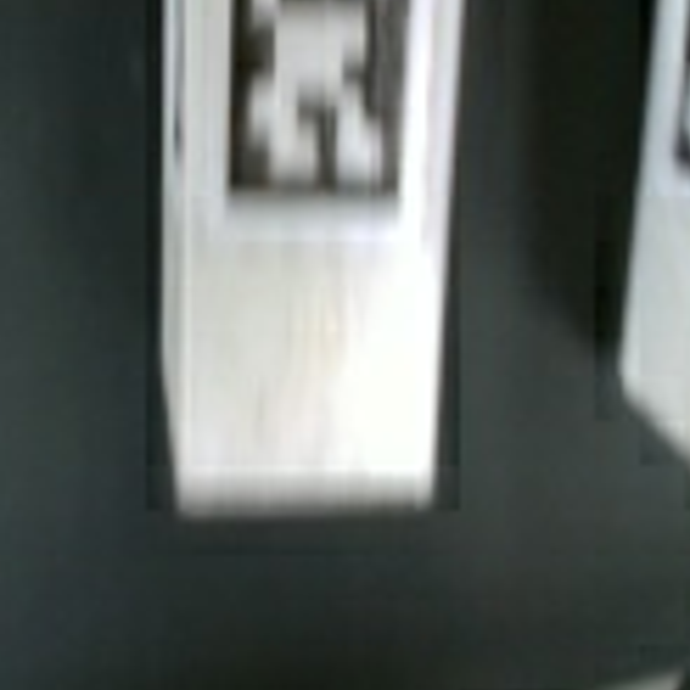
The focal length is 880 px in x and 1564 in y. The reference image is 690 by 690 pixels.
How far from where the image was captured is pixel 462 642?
5.60 inches

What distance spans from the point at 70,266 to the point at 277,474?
4.3 cm

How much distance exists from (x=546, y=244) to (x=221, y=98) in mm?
59

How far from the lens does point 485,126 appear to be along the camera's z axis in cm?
12.8

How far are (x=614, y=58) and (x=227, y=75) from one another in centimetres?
6.3

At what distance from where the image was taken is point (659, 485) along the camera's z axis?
14.1 cm

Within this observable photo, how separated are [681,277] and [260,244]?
0.198 ft

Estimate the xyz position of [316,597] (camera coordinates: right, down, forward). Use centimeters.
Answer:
(-0.4, 2.2, 13.8)

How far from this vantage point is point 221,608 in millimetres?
136

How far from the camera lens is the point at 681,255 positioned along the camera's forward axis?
12.3 centimetres

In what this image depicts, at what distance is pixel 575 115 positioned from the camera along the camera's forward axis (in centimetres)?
12.9

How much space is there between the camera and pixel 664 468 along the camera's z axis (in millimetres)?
141

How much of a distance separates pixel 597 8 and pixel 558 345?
2.8cm

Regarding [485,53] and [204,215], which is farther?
[485,53]

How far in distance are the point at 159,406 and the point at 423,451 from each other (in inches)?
1.78

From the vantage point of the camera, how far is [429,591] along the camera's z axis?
14.0cm

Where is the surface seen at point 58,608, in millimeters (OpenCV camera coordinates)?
(-44, 23, 133)

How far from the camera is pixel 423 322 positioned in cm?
10.0

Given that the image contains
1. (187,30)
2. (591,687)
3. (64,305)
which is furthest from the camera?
(591,687)

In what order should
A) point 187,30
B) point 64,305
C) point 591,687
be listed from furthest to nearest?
point 591,687 > point 64,305 > point 187,30

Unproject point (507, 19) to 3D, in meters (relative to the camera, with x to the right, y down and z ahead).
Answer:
(0.022, -0.026, 0.126)

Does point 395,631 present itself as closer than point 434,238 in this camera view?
No

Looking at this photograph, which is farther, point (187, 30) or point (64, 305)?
point (64, 305)
